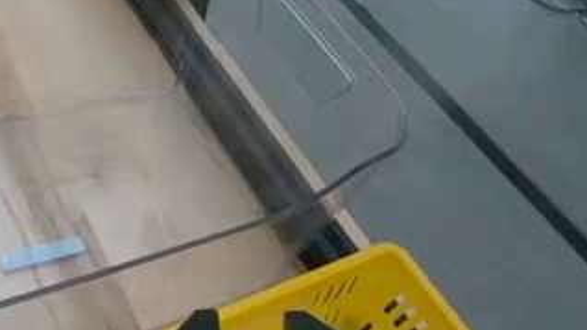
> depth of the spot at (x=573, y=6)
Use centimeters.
266.3 centimeters
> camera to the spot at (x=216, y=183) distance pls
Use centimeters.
32.9 centimeters
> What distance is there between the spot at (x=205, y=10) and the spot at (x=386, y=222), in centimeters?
119.2 centimeters
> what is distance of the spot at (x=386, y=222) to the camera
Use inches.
60.3 inches
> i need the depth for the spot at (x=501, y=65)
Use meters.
2.202 meters
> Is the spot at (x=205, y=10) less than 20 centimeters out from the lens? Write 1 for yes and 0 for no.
0
